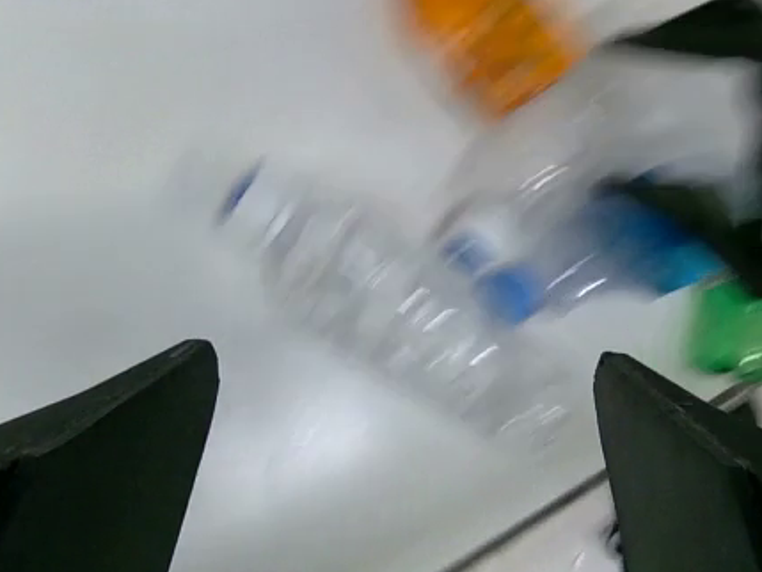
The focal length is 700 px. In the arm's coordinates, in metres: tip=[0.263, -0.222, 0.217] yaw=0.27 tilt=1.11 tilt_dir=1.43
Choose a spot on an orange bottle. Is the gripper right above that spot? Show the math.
Orange bottle: at (498, 31)
Where the gripper would land: (135, 345)
Offset right in the picture ≈ 0.156 m
Offset up in the picture ≈ 0.164 m
Picture right, in the arm's axes = (cos(yaw), sin(yaw)) = (cos(0.27), sin(0.27)) = (0.964, 0.267)
Picture up, in the arm's axes = (-sin(yaw), cos(yaw)) = (-0.267, 0.964)
Move = offset right * picture right + offset up * picture up = 0.156 * (0.964, 0.267) + 0.164 * (-0.267, 0.964) = (0.107, 0.200) m
New position = tip + move = (0.263, -0.222) + (0.107, 0.200) = (0.370, -0.022) m
Distance to move = sqrt(0.107^2 + 0.200^2) = 0.227 m
Lined up (within 0.02 m)? 0.227 >= 0.02, so no
